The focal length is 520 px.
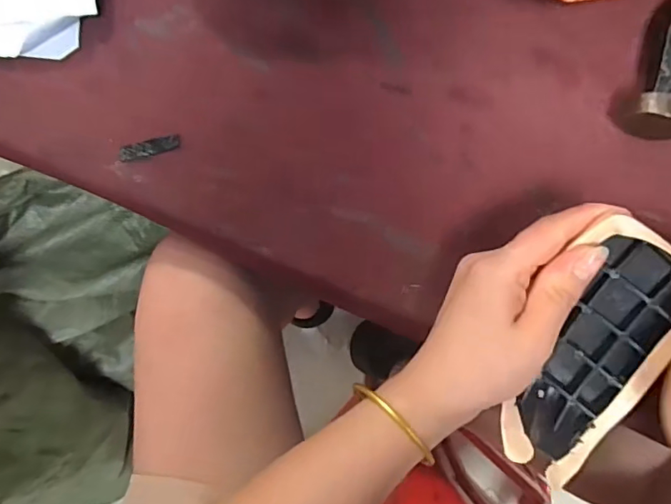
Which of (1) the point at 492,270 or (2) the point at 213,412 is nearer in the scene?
(1) the point at 492,270

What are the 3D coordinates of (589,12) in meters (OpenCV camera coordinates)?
(0.163, -0.154, 0.334)

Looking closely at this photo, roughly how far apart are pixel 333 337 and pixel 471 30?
749 mm

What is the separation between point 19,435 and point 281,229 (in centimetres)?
53.2

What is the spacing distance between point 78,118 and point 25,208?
0.418 meters

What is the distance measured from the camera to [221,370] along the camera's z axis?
0.382 m

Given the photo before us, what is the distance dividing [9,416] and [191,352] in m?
0.401

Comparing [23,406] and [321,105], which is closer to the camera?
[321,105]

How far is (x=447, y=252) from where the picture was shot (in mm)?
322

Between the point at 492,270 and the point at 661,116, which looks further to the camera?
the point at 661,116

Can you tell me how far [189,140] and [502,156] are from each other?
0.663 ft

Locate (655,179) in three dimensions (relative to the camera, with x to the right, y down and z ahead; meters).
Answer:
(0.197, -0.045, 0.325)

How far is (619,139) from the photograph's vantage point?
0.328 m

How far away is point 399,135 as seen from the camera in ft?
1.096

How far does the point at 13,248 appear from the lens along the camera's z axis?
0.686 meters

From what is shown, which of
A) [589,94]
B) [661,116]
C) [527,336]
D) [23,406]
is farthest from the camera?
[23,406]

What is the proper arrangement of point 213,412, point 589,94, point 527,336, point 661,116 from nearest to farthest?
point 527,336
point 661,116
point 589,94
point 213,412

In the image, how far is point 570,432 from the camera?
0.302 meters

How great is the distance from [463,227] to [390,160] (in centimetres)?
6.2

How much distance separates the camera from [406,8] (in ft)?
1.101

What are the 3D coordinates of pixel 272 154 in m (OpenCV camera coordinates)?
(-0.041, -0.063, 0.336)

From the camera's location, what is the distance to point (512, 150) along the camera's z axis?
33.3 centimetres

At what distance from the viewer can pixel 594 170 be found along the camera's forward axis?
0.328 meters
